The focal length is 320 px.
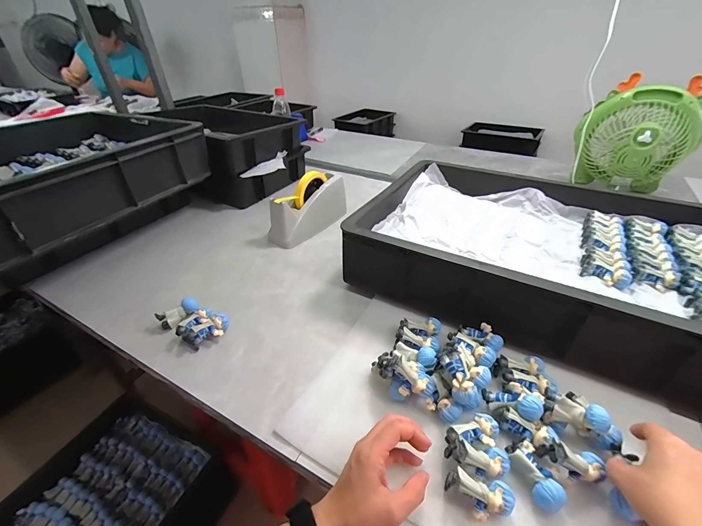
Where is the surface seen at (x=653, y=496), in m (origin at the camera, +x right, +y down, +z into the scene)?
(0.232, 0.179, 0.249)

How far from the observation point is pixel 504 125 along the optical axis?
2173 millimetres

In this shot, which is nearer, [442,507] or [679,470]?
[679,470]

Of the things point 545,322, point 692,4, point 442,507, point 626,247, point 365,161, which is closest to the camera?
point 442,507

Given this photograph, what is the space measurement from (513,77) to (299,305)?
2249 mm

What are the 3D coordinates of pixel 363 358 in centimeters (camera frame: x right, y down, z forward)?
(1.7, 13.8, 46.6)

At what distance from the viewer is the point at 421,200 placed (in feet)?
2.284

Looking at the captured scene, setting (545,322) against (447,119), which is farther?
(447,119)

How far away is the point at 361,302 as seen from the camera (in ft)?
1.871

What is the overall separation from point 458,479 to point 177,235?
759 mm

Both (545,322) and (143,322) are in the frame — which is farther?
(143,322)

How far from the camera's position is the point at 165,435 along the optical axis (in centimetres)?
94.1

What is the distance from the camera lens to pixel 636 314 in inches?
14.28

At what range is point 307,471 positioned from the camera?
0.356 metres

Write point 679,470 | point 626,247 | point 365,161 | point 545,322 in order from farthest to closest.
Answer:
1. point 365,161
2. point 626,247
3. point 545,322
4. point 679,470

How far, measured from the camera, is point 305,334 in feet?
1.693

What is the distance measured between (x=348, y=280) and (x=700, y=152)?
238.4 centimetres

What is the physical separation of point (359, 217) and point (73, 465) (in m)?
1.058

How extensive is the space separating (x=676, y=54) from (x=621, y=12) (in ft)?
1.170

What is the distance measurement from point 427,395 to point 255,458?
697 millimetres

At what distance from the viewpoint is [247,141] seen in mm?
776

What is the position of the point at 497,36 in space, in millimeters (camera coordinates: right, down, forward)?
(917, -1417, 2033)

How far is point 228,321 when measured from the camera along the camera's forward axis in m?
0.515
